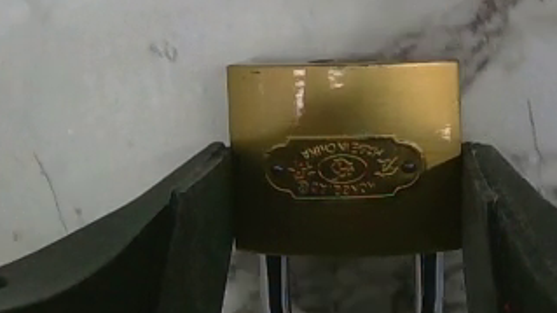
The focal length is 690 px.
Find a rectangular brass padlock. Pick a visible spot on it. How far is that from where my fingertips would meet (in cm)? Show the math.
Where the fingertips would meet: at (348, 161), depth ≈ 14.9 cm
Rectangular brass padlock: at (346, 149), depth ≈ 13.5 cm
Forward = object depth − fingertip depth = 13.5 − 14.9 = -1.4 cm
Right of the fingertips ≈ 0.0 cm
Down from the fingertips ≈ -0.4 cm
Straight-line distance = √(forward² + right² + down²) = √((-1.4)² + 0.0² + (-0.4)²) = 1.5 cm
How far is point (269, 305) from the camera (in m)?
0.149
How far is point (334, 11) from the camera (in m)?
0.153
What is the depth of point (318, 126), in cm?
13.5
